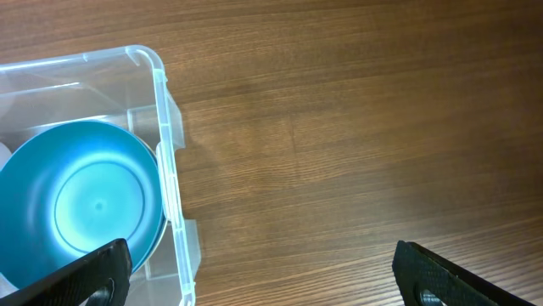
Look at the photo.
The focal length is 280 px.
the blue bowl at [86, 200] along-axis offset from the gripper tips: 22.5 cm
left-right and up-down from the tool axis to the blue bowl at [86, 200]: 24.1 cm left / 13.4 cm down
